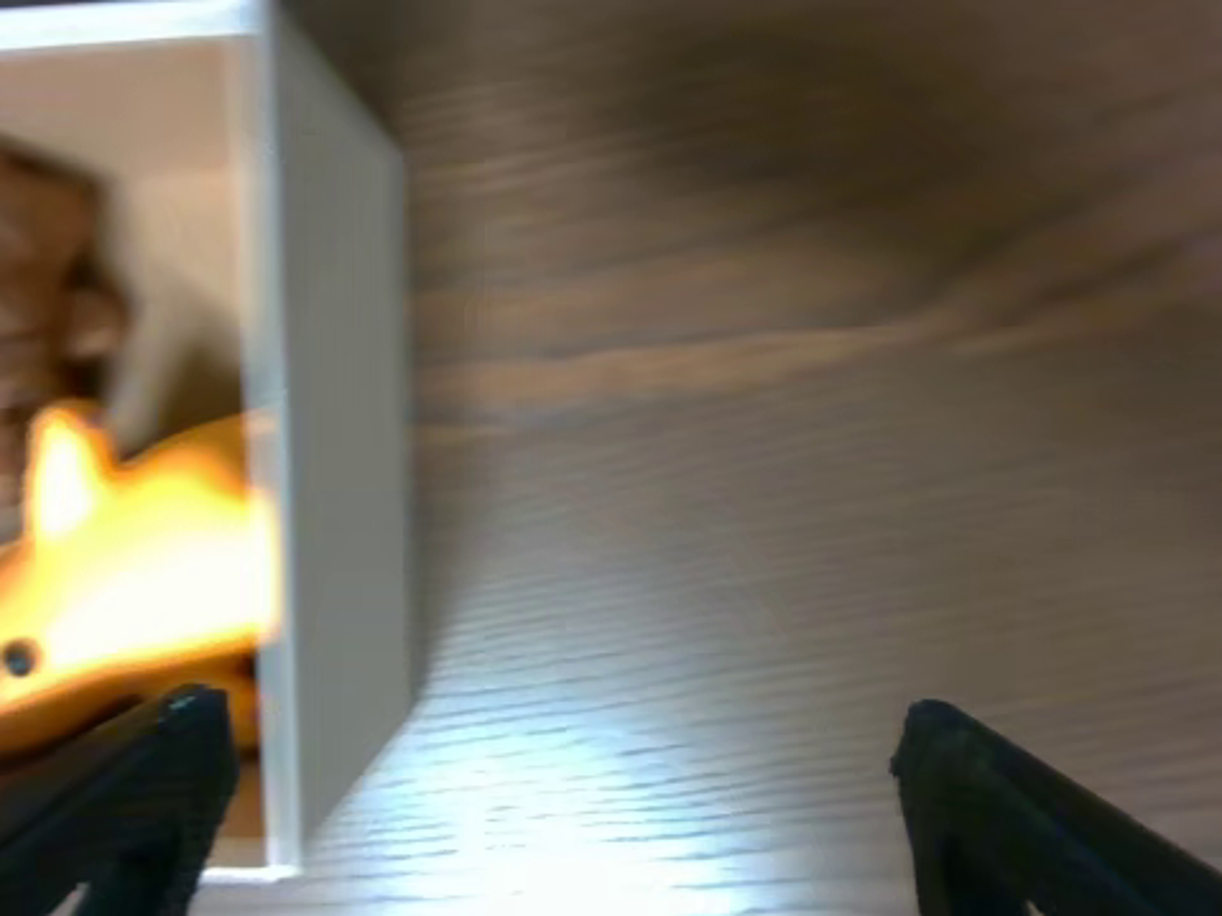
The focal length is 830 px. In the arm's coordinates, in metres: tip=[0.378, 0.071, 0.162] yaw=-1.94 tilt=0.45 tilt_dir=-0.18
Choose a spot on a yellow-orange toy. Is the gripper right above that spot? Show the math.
Yellow-orange toy: at (110, 611)
Where the gripper would land: (609, 572)
Gap right in the image ≈ -0.129 m
Gap up in the image ≈ -0.005 m
Image right, in the arm's axes = (cos(yaw), sin(yaw)) = (cos(-1.94), sin(-1.94)) = (-0.361, -0.933)
Image up, in the arm's axes = (-sin(yaw), cos(yaw)) = (0.933, -0.361)
Move = gap right * image right + gap up * image up = -0.129 * (-0.361, -0.933) + (-0.005) * (0.933, -0.361) = (0.042, 0.122) m
New position = tip + move = (0.378, 0.071) + (0.042, 0.122) = (0.420, 0.193) m
Distance to move = sqrt(0.042^2 + 0.122^2) = 0.129 m
Lined up (within 0.02 m)? 0.129 >= 0.02, so no
